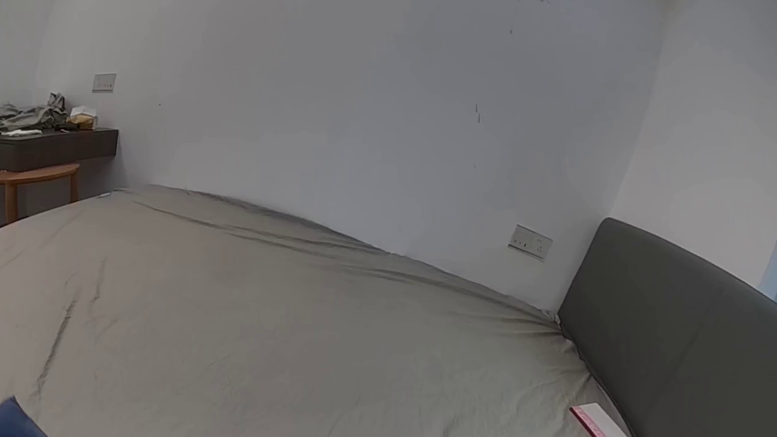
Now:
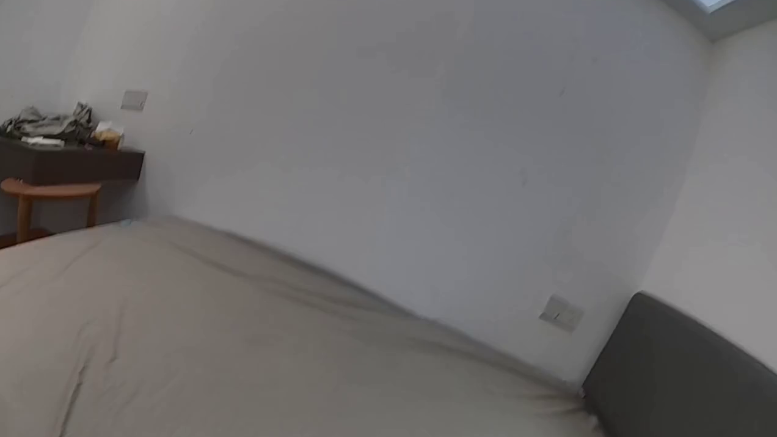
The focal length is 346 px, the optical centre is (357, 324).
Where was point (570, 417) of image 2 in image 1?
[543, 339]
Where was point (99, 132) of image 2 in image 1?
[73, 117]
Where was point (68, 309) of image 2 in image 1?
[56, 267]
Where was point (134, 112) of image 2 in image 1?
[105, 94]
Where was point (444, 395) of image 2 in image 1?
[405, 315]
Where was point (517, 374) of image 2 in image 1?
[487, 301]
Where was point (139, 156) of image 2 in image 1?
[113, 133]
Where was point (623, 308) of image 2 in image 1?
[593, 235]
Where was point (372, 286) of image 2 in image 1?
[342, 229]
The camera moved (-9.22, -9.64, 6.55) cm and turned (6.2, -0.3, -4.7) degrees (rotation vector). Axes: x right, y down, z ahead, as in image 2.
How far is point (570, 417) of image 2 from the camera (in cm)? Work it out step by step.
Match in image 1: (543, 339)
Lens distortion: too large to triangulate
Depth by eye ≈ 103.0 cm
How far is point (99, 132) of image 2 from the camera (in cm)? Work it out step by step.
Match in image 1: (73, 117)
Lens distortion: too large to triangulate
Depth by eye ≈ 113.0 cm
